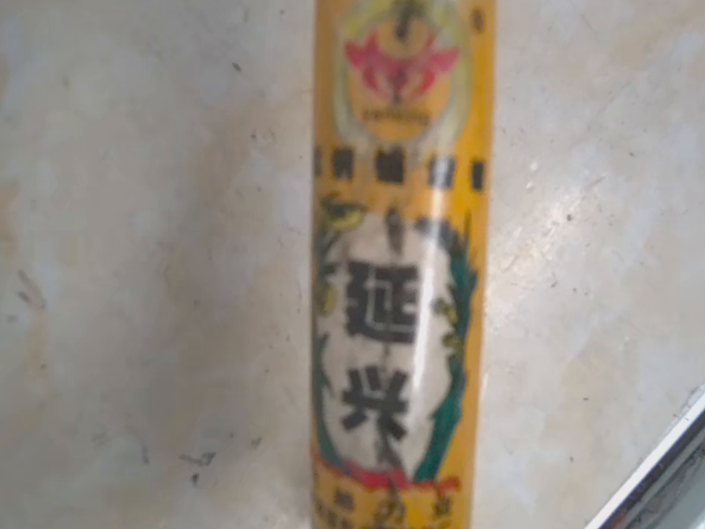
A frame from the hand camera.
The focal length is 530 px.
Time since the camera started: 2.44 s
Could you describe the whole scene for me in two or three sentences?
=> A yellow cylindrical object with Chinese characters and a red emblem printed on it lies on a pale, marble-patterned surface. The picture is rather blurry, and part of a dark and silvery object shows in the lower right corner.
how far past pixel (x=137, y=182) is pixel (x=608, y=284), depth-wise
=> 2.4 cm
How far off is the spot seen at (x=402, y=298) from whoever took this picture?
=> 5.8 cm
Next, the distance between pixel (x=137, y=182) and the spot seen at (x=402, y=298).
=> 7.8 cm
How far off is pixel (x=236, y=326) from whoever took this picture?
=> 12.0 cm
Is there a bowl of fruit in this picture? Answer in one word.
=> No
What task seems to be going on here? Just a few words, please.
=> Viewing a labelled item up close
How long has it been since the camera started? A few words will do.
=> 2.44 seconds
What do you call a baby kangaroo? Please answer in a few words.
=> A joey
